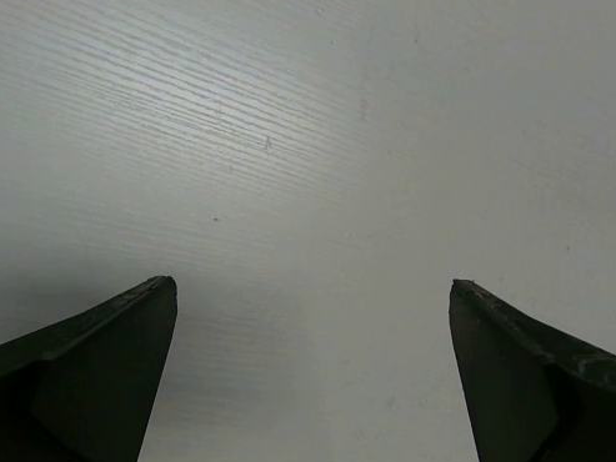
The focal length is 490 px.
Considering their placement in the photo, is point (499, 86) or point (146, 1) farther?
point (499, 86)

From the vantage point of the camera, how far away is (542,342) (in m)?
0.091

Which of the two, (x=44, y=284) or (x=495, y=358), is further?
(x=44, y=284)

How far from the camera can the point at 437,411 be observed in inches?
13.62

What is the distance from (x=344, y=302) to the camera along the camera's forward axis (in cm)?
30.9

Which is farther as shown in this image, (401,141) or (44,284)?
(401,141)

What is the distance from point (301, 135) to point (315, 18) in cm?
6.8

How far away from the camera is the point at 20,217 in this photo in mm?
240

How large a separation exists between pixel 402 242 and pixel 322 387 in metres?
0.106

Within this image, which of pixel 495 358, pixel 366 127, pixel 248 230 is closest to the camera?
pixel 495 358

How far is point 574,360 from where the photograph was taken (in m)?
0.082

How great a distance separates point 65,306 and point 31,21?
5.42 inches

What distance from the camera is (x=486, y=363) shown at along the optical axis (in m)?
0.112

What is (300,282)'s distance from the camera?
0.297 m

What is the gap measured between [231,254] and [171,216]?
0.039 meters

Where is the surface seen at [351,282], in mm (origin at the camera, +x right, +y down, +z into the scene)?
(28, 33, 310)

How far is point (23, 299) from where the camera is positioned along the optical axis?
0.244 meters

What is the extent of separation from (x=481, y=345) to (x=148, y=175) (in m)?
0.199

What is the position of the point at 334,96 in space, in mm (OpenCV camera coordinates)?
(16, -80, 293)

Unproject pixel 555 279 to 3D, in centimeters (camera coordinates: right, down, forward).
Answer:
(19.4, 3.8, 37.6)

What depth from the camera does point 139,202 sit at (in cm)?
25.9

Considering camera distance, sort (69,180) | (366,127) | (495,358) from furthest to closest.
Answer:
1. (366,127)
2. (69,180)
3. (495,358)
